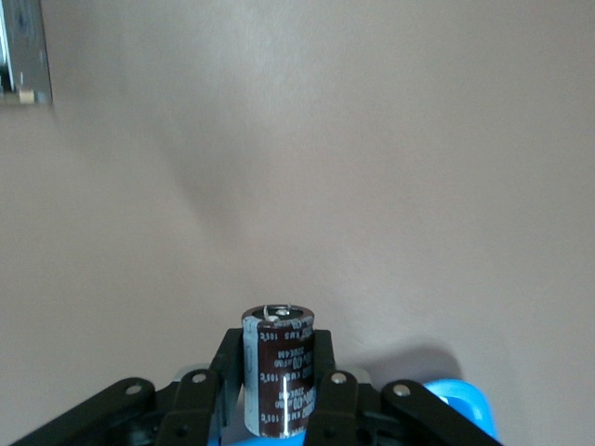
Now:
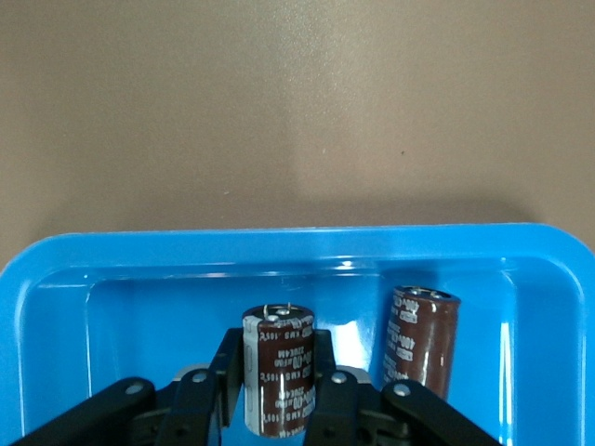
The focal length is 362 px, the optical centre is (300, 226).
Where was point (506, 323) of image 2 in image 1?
hidden
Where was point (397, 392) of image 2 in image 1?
on the gripper
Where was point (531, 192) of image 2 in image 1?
[440, 339]
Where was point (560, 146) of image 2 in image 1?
[451, 309]
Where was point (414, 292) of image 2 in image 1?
hidden
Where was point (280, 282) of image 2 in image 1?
hidden
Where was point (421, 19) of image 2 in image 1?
[350, 265]
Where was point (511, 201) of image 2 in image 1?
[430, 346]
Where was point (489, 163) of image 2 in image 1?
[411, 331]
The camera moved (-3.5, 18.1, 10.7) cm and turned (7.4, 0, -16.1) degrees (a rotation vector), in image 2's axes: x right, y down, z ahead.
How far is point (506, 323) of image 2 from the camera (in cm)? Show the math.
Match in image 1: hidden, so can't triangulate
Depth by eye ≈ 18.4 cm
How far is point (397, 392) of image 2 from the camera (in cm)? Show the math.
Match in image 1: it moves with the camera, so can't triangulate
Depth by eye ≈ 10.8 cm
